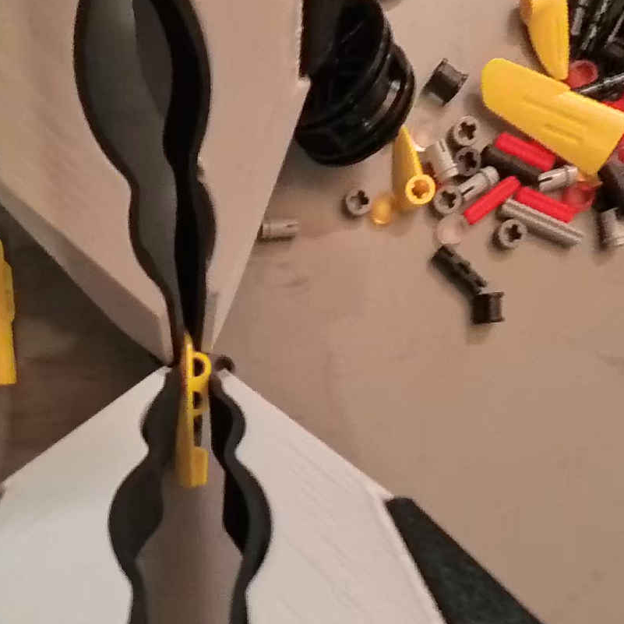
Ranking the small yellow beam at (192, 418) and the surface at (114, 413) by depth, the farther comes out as the small yellow beam at (192, 418).
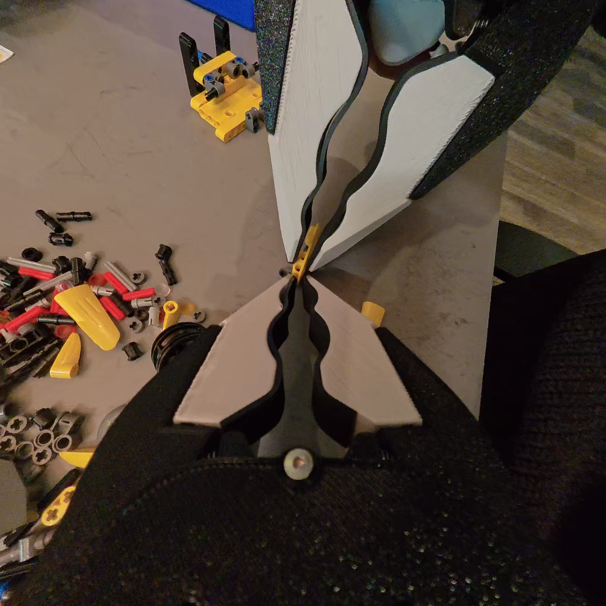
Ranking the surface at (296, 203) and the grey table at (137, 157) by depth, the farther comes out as the grey table at (137, 157).
